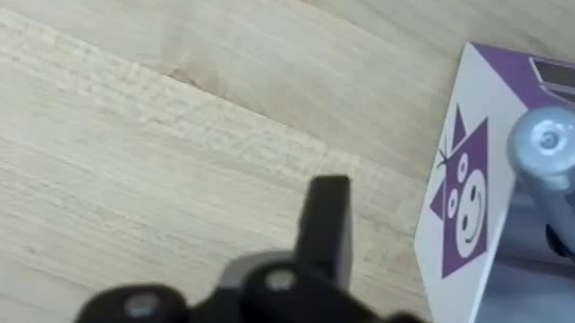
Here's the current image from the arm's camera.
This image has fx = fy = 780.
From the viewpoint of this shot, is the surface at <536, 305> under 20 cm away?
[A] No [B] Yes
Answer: [A]
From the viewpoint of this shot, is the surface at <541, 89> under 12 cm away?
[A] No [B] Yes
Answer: [A]
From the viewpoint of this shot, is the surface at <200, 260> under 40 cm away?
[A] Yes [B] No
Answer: [A]
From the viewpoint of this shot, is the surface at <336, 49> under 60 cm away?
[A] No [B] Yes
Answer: [B]
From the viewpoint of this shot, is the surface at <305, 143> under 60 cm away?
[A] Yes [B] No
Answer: [A]
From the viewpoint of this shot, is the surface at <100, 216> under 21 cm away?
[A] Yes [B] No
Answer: [B]
